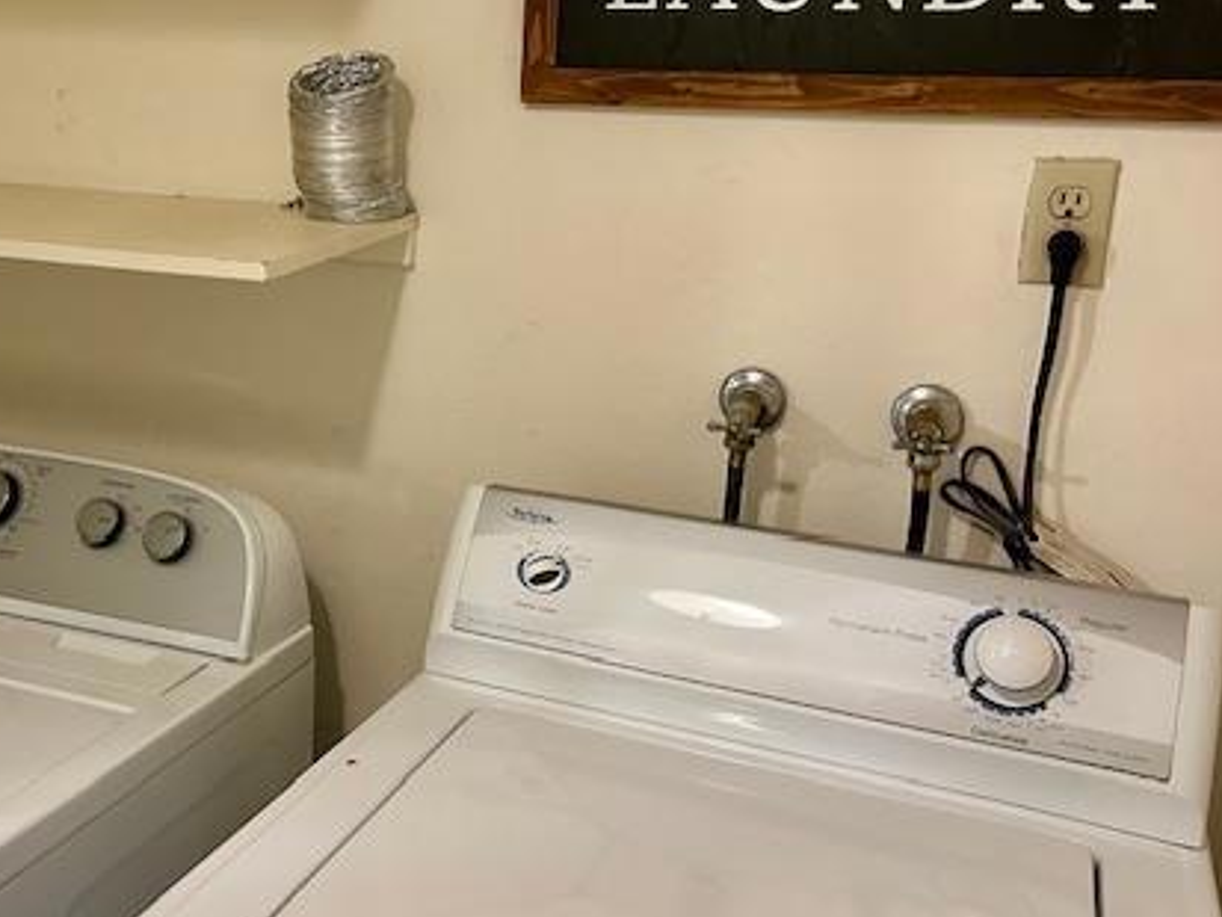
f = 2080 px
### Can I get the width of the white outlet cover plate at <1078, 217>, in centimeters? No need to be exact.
about 8 centimeters

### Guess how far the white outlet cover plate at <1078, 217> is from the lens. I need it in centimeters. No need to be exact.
about 184 centimeters

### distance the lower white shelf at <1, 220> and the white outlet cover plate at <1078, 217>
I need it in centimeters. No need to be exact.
about 101 centimeters

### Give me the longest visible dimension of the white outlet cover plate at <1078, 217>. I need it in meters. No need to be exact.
about 0.12 meters

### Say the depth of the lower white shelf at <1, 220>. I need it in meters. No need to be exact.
about 2.03 meters

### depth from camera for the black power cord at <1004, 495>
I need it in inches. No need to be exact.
about 75 inches

